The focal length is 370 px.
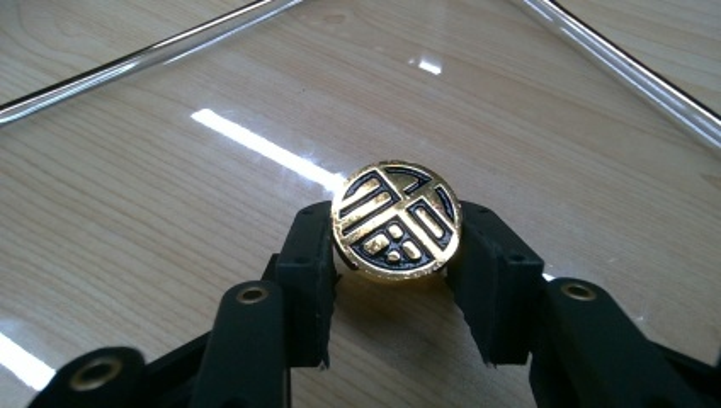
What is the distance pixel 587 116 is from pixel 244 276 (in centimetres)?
14.1

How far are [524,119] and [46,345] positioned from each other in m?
0.174

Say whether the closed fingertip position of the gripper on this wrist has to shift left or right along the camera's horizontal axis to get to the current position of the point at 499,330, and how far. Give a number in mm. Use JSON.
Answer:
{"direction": "right", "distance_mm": 18}

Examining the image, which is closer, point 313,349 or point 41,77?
point 313,349

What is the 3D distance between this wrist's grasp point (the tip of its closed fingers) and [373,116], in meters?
0.051

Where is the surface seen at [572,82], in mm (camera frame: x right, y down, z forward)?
(88, -50, 152)

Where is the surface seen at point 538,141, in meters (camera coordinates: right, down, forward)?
(0.067, -0.023, 0.138)

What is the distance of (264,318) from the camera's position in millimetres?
60

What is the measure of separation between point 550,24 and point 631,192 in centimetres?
8.8

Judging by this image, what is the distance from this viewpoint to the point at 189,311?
0.358ft

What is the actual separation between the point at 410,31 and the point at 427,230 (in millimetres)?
116

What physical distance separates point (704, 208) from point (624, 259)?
38 mm

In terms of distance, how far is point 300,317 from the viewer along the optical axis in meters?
0.071

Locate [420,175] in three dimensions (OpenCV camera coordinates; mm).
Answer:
(15, -7, 89)

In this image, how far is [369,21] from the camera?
167 millimetres

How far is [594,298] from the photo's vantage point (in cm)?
6.4

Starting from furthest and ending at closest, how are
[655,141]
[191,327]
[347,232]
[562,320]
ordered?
[655,141], [191,327], [347,232], [562,320]

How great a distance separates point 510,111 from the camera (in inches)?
5.70

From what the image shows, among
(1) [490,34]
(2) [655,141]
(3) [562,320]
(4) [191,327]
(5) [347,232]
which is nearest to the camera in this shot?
(3) [562,320]

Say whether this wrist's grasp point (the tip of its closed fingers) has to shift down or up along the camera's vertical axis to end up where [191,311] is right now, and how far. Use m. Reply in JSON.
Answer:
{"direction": "down", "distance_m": 0.026}

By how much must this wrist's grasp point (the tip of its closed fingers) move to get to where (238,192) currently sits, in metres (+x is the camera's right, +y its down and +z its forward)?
(-0.050, -0.010, 0.015)

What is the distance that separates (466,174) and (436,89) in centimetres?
4.1

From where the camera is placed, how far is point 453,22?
0.549 feet

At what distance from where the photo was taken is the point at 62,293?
0.111m

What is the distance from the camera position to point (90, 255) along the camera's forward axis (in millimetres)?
117

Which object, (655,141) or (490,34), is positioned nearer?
(655,141)

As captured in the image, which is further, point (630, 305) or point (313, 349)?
point (630, 305)
